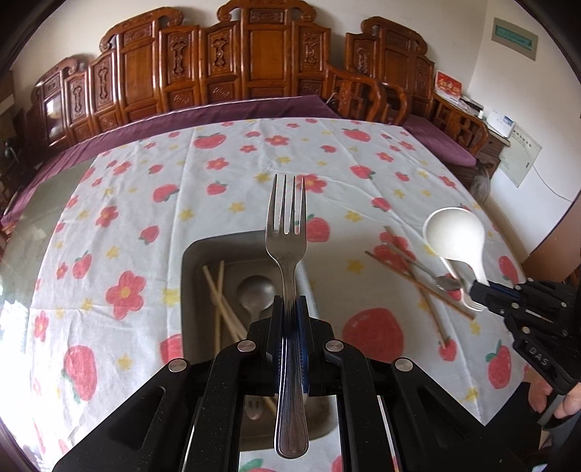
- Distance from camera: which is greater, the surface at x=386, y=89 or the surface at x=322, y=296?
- The surface at x=386, y=89.
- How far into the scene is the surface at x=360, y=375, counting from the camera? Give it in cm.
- 6.3 cm.
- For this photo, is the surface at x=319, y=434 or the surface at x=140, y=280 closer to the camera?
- The surface at x=319, y=434.
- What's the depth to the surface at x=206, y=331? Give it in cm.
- 22.1 cm.
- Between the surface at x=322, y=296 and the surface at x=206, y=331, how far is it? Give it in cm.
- 14.0 cm.
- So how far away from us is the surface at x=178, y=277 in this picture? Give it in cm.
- 25.7 cm.
